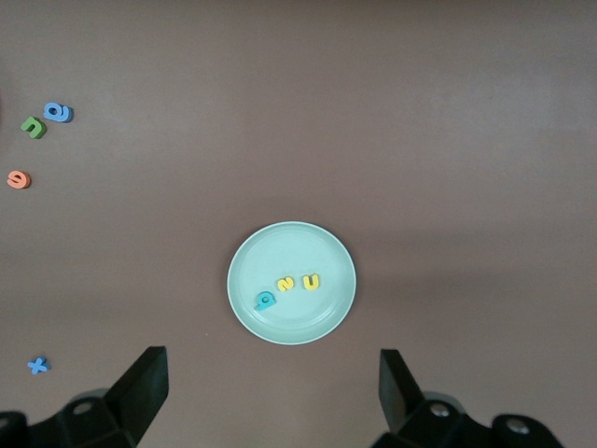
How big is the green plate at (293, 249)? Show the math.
True span ≈ 19.7 cm
Edges: (228, 282), (355, 282)
Apparent span = 355 - 228 = 127 px
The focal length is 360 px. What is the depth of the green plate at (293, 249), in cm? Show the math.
Depth = focal length * true span / apparent span = 360 * 19.7 / 127 = 55.8 cm
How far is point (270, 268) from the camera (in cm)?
57.0
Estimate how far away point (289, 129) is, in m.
0.54
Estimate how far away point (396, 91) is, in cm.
53.6
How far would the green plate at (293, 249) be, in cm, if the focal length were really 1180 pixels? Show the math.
Depth = focal length * true span / apparent span = 1180 * 19.7 / 127 = 183.0 cm
